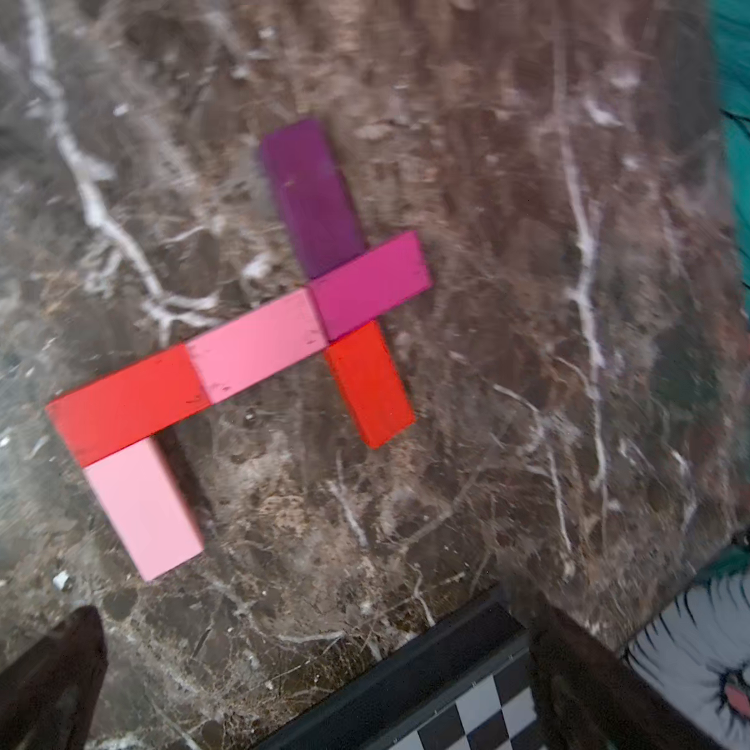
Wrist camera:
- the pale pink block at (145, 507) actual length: 0.059 metres
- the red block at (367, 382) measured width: 0.032 metres
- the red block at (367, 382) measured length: 0.058 metres
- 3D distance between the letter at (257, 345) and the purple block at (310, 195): 0.068 metres
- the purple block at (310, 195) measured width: 0.034 metres
